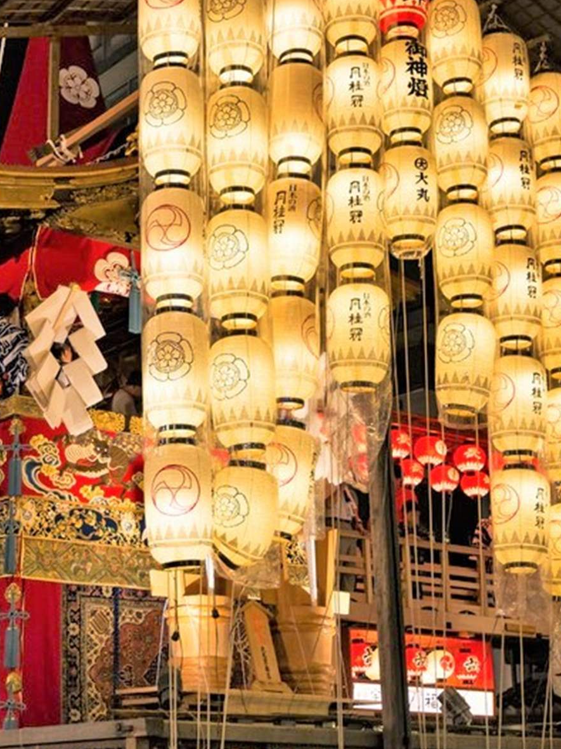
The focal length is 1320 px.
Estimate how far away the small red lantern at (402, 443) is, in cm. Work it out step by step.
Endpoints: (400, 426), (400, 460)
Real span ≈ 37.9 cm
Span in the image = 460 - 426 = 34 px
Distance from the camera = focal length * real span / span in the image = 1320 * 37.9 / 34 = 1471.4 cm
